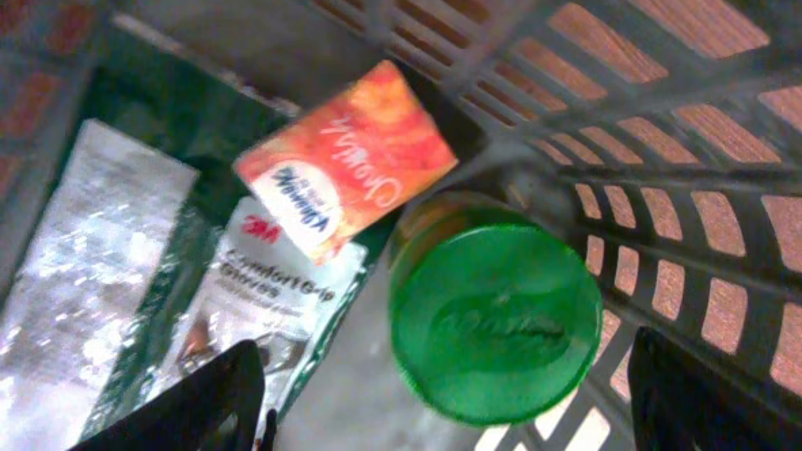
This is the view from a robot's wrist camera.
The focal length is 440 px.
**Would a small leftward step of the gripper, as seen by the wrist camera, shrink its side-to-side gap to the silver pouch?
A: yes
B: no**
A: yes

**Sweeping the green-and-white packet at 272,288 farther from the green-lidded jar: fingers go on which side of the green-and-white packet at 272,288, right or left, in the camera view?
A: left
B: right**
B: right

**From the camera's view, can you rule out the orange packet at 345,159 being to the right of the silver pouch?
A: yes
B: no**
B: no

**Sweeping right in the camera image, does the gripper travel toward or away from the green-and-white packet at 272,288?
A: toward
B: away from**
B: away from

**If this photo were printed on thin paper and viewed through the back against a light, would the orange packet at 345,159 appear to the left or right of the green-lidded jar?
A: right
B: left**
A: right

